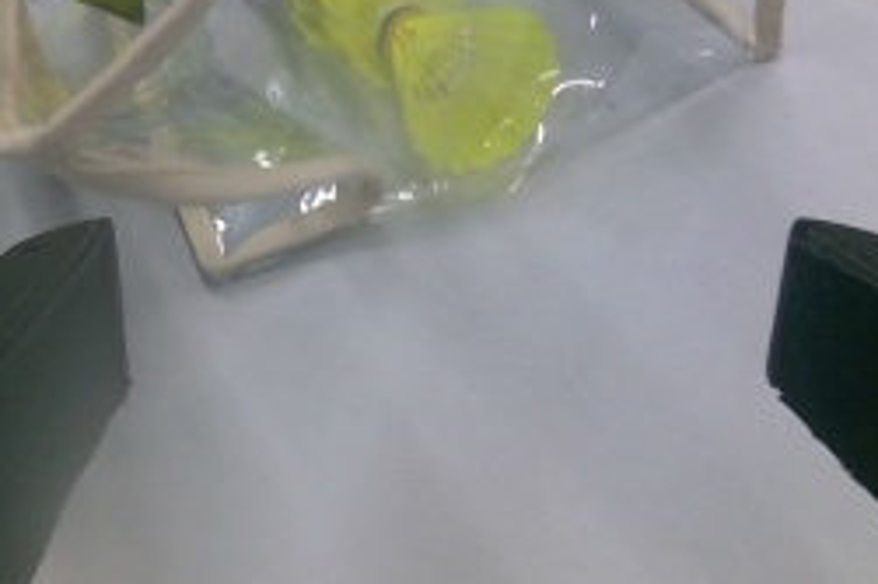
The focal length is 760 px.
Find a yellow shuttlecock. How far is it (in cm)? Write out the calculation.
Position in the image: (473, 57)
Endpoints: (467, 11), (478, 168)
Span in pixels = sqrt((478 - 467)^2 + (168 - 11)^2) = 157 px
Actual span ≈ 6.0 cm
Distance from the camera = focal length * actual span / span in pixels = 760 * 6.0 / 157 = 29.0 cm
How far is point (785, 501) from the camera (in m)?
0.208
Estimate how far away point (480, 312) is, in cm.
25.6
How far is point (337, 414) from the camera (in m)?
0.241
